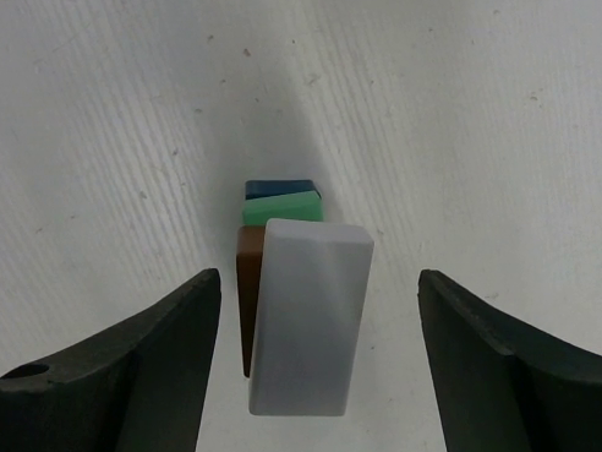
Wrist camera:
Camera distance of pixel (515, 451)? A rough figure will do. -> 3 in
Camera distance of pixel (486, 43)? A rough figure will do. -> 8 in
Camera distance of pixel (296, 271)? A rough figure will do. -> 5 in
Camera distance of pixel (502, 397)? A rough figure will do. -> 3 in
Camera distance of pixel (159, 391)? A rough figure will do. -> 4 in
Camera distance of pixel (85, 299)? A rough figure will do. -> 9 in
